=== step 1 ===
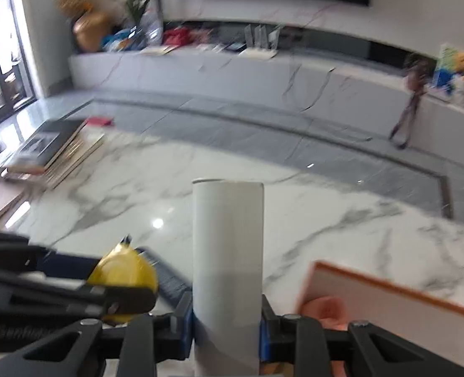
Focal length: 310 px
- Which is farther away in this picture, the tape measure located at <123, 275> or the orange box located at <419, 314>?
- The orange box.
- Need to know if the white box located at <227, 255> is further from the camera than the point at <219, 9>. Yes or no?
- No.
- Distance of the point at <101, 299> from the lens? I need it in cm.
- 13.2cm.
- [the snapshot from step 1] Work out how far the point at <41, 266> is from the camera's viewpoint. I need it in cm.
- 17.1cm.
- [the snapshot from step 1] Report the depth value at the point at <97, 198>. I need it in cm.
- 56.9cm.
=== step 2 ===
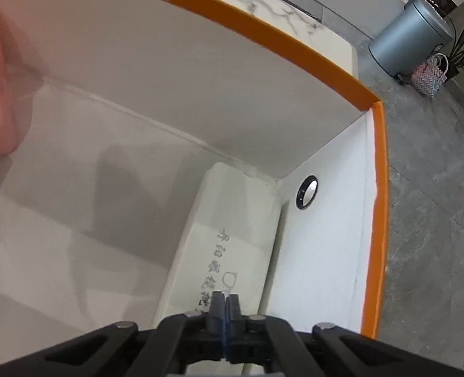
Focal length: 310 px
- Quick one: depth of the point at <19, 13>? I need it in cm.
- 14.6cm.
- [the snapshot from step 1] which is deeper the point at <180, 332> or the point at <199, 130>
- The point at <199, 130>.
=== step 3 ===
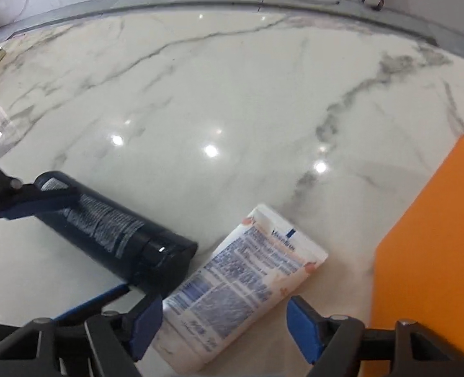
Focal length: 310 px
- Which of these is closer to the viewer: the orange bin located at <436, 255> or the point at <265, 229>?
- The orange bin located at <436, 255>.
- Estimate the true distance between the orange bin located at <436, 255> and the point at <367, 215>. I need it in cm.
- 10.3cm.
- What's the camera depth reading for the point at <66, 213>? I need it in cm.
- 18.6cm.
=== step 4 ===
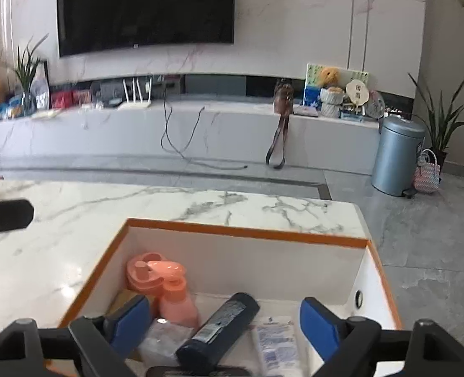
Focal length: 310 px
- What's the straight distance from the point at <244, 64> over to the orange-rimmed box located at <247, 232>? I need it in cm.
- 168.8cm.
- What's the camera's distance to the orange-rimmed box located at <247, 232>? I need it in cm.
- 35.0cm.
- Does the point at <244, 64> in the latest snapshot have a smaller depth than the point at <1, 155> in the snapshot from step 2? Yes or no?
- No.
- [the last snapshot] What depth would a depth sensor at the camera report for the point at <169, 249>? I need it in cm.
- 37.0cm.
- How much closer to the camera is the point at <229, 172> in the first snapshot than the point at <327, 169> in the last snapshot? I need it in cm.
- 117.5cm.
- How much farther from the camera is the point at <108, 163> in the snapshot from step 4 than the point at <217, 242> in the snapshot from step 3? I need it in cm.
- 162.1cm.
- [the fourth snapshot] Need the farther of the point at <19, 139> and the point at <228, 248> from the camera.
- The point at <19, 139>.
